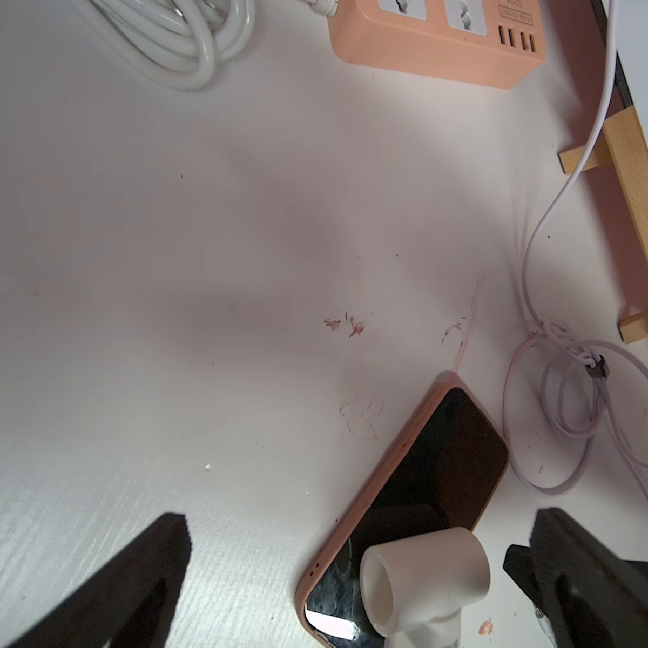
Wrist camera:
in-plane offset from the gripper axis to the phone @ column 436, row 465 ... right: 0.05 m, down: 0.09 m
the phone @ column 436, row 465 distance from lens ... 0.22 m
